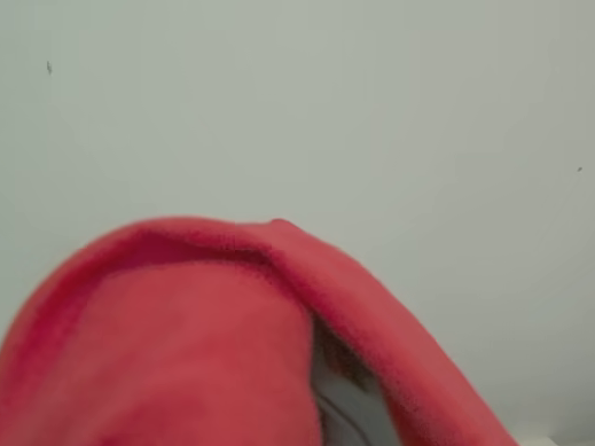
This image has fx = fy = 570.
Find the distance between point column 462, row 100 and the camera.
approx. 53.1 centimeters

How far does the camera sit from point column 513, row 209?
approx. 57.8 centimeters

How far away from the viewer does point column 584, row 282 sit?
approx. 63.0 centimeters

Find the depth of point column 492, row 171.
approx. 56.1 centimeters

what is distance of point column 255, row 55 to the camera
approx. 47.6 centimeters

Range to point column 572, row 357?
approx. 66.3 centimeters

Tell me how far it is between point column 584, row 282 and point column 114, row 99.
approx. 53.1 centimeters

